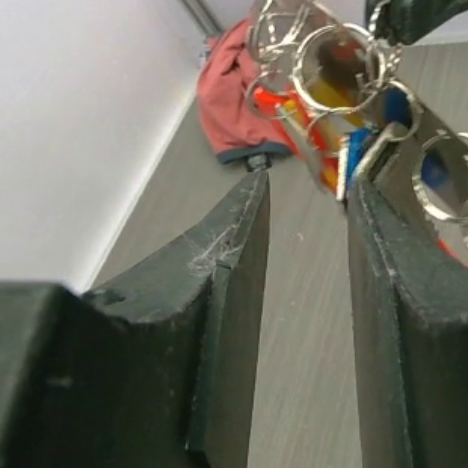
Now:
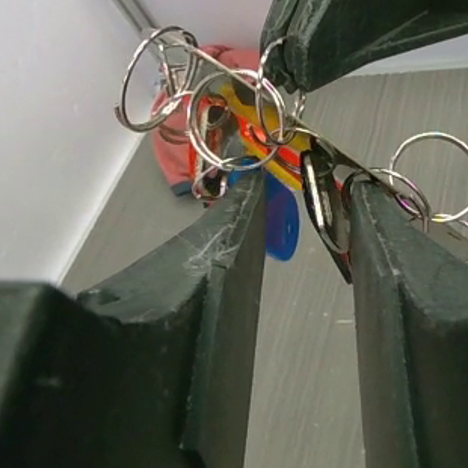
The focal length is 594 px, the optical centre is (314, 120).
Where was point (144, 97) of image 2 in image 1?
[189, 67]
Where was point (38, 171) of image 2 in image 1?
[90, 139]
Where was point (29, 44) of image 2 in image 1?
[80, 17]
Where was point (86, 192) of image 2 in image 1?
[135, 160]
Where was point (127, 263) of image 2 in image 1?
[175, 228]
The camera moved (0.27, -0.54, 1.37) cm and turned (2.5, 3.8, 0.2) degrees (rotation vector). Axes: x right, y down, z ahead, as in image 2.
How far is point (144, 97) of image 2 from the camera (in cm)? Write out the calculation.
Match in image 1: (189, 67)
Lens distortion: small
Corrected for the turn = (189, 67) rotated by (-2.5, -3.8, -0.2) degrees = (148, 93)
Shift in x = 148 − 144 = 4 px, too small to triangulate
Estimated depth ≈ 101.9 cm
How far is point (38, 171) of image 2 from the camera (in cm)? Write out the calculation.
Match in image 1: (90, 139)
Lens distortion: small
Corrected for the turn = (90, 139) rotated by (-2.5, -3.8, -0.2) degrees = (43, 167)
Shift in x = 43 − 38 = 5 px, too small to triangulate
Estimated depth ≈ 83.2 cm
